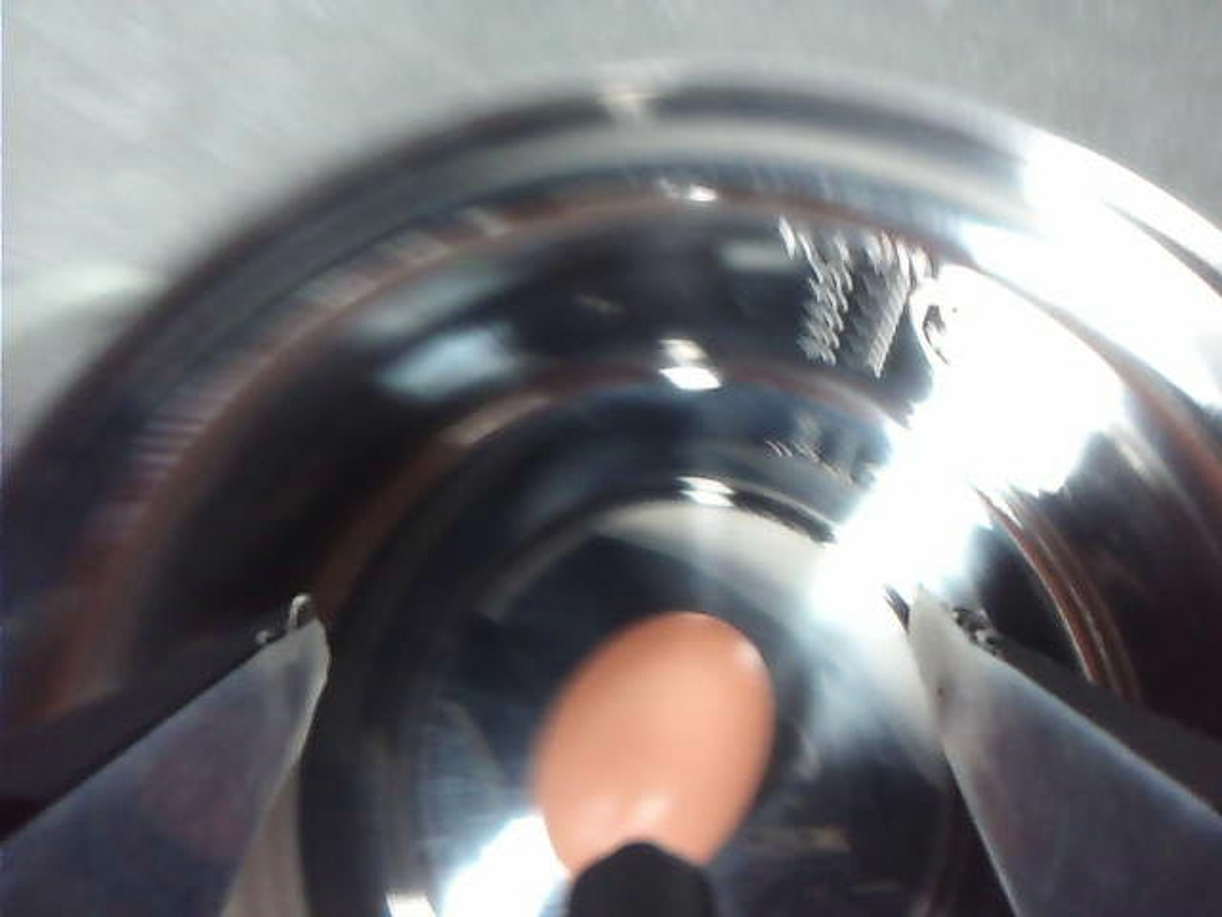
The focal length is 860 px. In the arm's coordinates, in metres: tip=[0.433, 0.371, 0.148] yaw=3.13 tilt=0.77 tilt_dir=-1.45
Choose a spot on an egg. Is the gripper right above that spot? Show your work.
Egg: at (655, 736)
Where the gripper would land: (645, 658)
Offset right in the picture ~ 0.002 m
Offset up in the picture ~ -0.014 m
Picture right, in the arm's axes = (cos(yaw), sin(yaw)) = (cos(3.13), sin(3.13)) = (-1.000, 0.012)
Picture up, in the arm's axes = (-sin(yaw), cos(yaw)) = (-0.012, -1.000)
Move = offset right * picture right + offset up * picture up = 0.002 * (-1.000, 0.012) + (-0.014) * (-0.012, -1.000) = (-0.002, 0.014) m
New position = tip + move = (0.433, 0.371) + (-0.002, 0.014) = (0.431, 0.385) m
Distance to move = sqrt((-0.002)**2 + 0.014**2) = 0.014 m
Lined up (within 0.02 m)? 0.014 < 0.02, so yes
